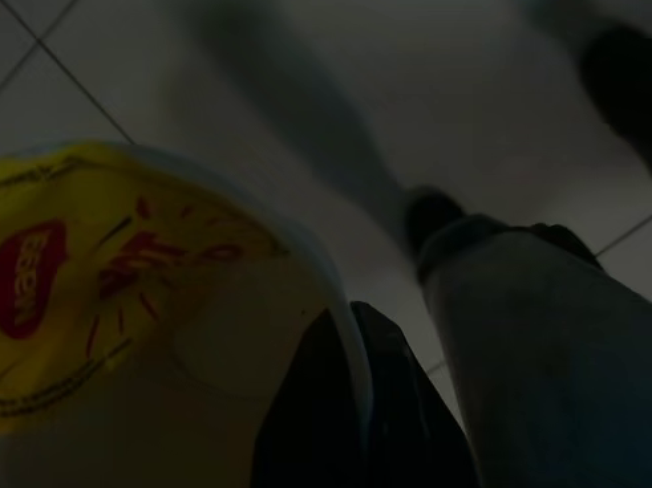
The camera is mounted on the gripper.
Q: The point at (x=355, y=211) to the point at (x=82, y=369), how far in inches?
A: 19.5 in
Q: For this image, is the camera closer to the point at (x=355, y=211) or not, when compared with the point at (x=12, y=427)? Answer yes or no.
A: no
Q: Estimate how far from the lens the point at (x=114, y=196) is. Answer in inches.
A: 2.9 in
Q: For this image, is the point at (x=82, y=369) less than 8.5 in away from the camera? Answer yes or no.
A: yes
Q: Measure the straight-line distance from the point at (x=80, y=72) to the point at (x=141, y=199). Answer in inches.
A: 24.5 in
